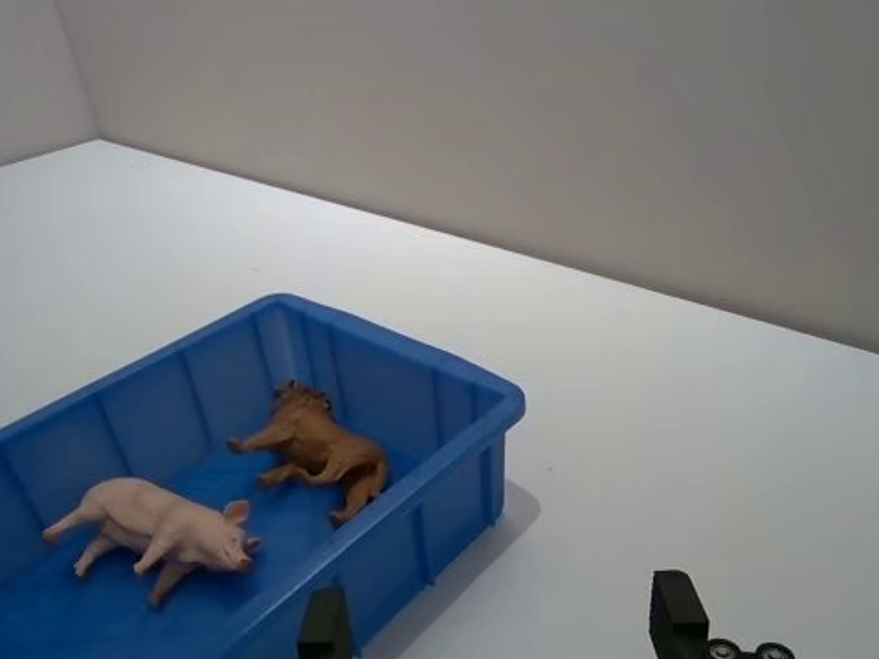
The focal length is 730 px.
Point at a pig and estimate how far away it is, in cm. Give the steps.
Location: (149, 520)
Opposite edges: (54, 524), (250, 563)
Size in the image = √((250 − 54)² + (563 − 524)²) = 200 px
True size ≈ 9.5 cm
Distance from the camera = focal length × true size / size in the image = 730 × 9.5 / 200 = 34.7 cm
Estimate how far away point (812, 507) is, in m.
0.37
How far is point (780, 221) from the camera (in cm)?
48.4
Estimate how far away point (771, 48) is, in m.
0.43
